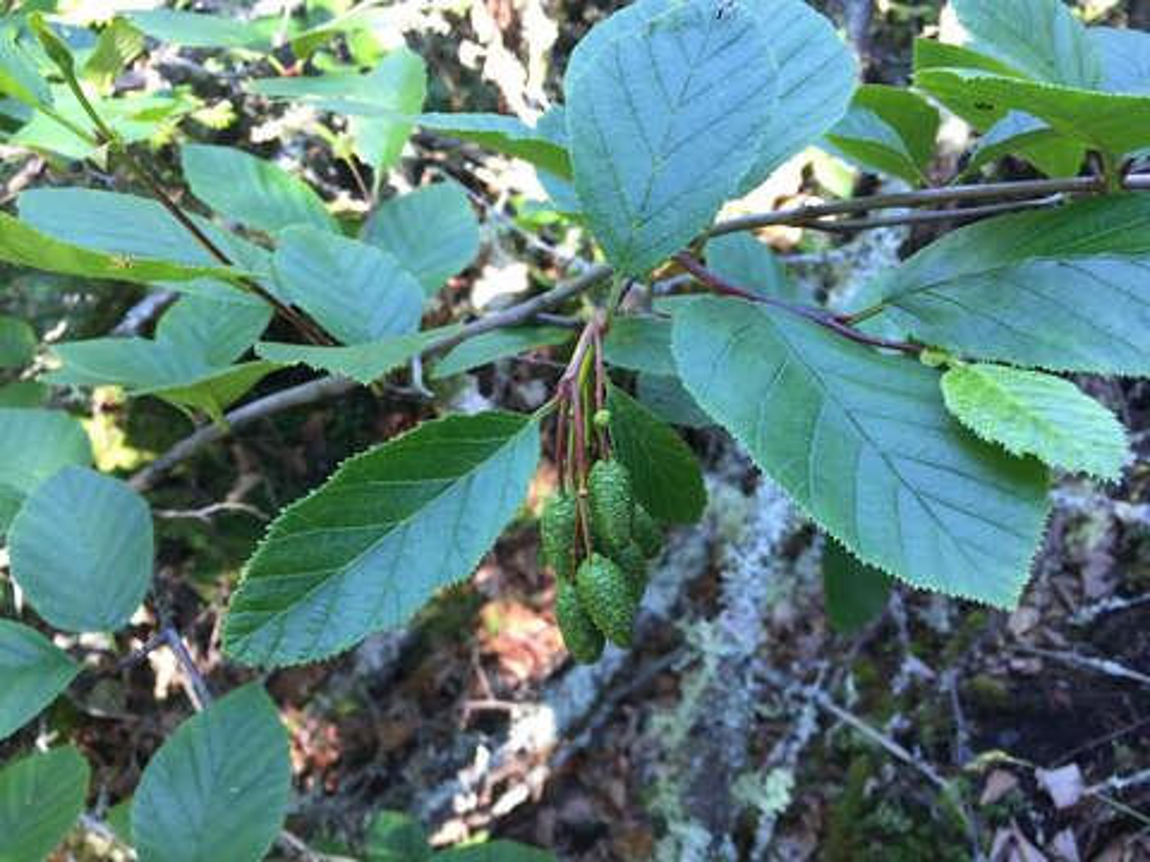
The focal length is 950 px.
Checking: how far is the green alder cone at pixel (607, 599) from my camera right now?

169 mm

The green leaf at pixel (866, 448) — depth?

152 mm

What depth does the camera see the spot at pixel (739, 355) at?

163 mm

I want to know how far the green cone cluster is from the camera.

170 mm

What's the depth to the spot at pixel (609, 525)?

168 mm

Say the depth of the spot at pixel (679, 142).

162 mm

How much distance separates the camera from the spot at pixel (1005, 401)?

145 mm

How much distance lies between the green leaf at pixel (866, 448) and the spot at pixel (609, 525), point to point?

45 mm

